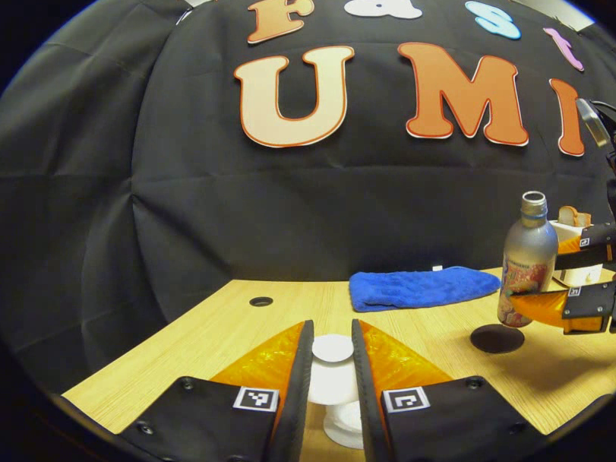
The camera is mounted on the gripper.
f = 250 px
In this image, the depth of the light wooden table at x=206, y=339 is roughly 14.5 inches.
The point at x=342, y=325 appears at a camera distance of 16.6 inches.
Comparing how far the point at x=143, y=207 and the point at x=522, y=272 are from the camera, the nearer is the point at x=522, y=272.
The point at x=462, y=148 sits 18.2 inches from the camera.
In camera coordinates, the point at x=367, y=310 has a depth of 18.4 inches.
